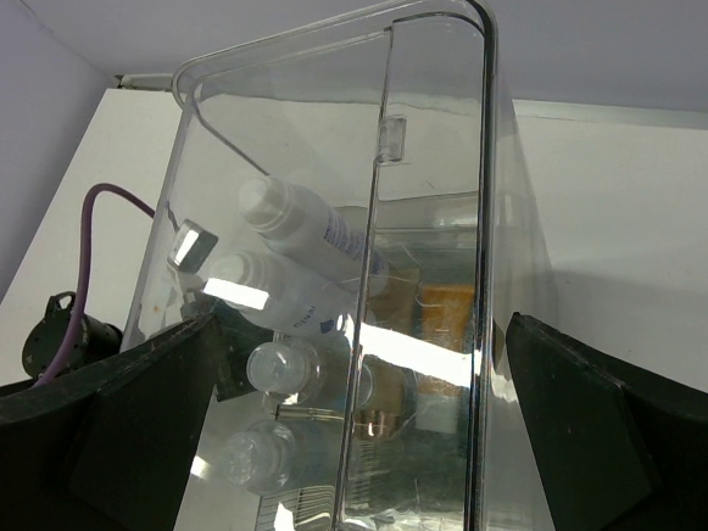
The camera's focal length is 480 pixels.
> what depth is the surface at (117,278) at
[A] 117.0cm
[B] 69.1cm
B
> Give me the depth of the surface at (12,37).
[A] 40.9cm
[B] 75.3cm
B
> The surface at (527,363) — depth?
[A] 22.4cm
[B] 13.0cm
B
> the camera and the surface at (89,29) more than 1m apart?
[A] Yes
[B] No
B
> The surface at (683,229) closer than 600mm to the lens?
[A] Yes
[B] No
A
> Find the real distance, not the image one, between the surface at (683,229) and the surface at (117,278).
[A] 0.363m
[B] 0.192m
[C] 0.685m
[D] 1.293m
C
